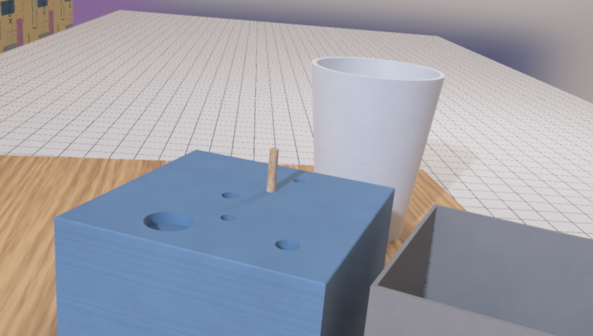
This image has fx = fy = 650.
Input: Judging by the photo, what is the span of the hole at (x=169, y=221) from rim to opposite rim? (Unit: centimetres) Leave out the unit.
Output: 2.0
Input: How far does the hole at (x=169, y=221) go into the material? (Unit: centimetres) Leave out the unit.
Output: 0.6
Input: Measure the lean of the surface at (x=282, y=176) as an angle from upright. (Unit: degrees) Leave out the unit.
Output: 90
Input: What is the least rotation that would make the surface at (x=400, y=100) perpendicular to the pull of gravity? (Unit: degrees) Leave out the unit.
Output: 83
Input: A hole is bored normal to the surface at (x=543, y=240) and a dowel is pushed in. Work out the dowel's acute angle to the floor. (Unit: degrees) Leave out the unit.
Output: 0
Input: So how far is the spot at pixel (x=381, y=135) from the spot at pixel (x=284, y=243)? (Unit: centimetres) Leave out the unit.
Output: 15.6
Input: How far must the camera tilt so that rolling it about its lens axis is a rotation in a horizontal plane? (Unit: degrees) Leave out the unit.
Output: 72
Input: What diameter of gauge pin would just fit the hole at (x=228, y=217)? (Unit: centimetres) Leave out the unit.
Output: 0.7
